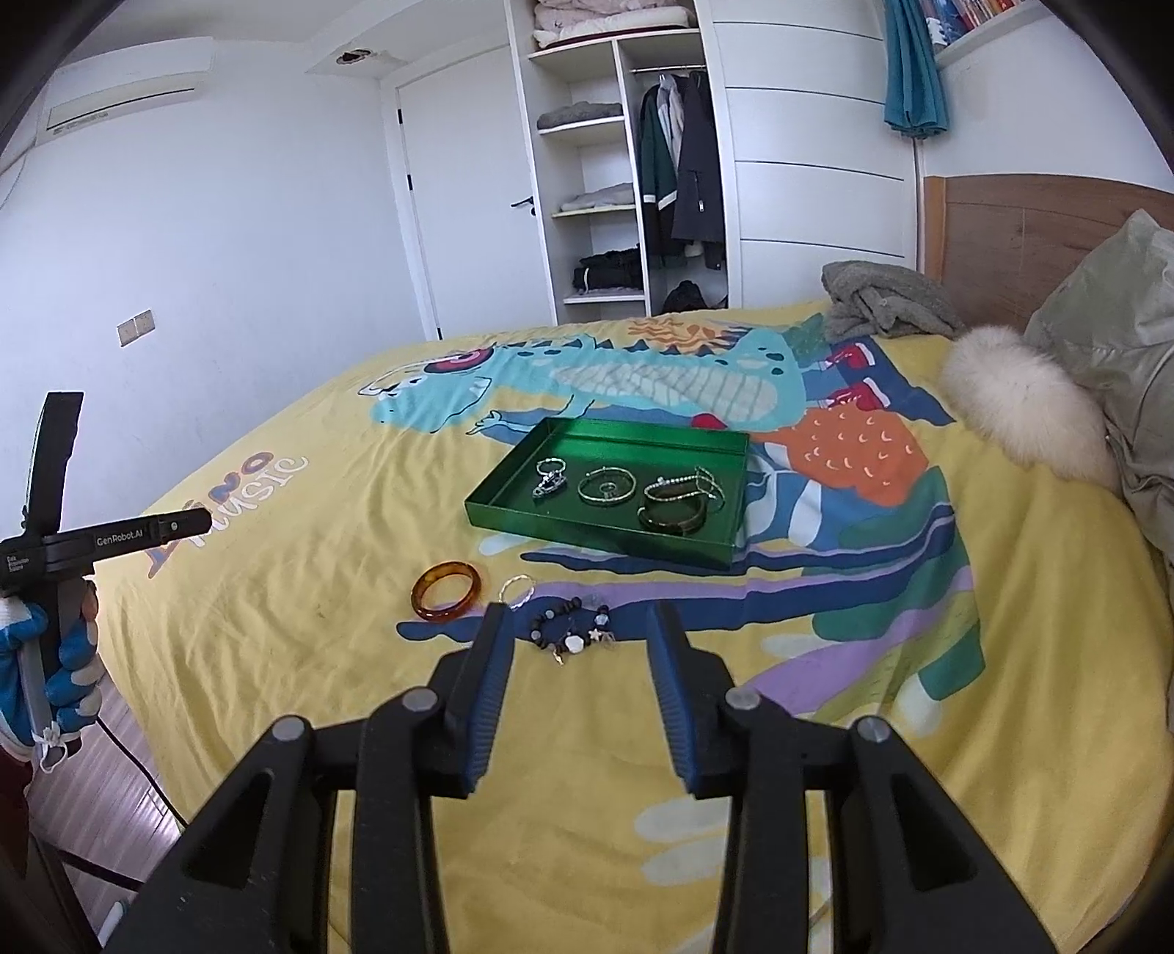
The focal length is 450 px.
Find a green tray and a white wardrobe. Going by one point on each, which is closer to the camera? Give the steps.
Green tray: pixel (654, 452), depth ≈ 60.1 cm
White wardrobe: pixel (817, 180), depth ≈ 110.4 cm
Compare the depths: 60.1 < 110.4
Closer to the camera: green tray
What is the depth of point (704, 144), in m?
1.197
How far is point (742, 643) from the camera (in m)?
0.337
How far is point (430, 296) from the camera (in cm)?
247.9
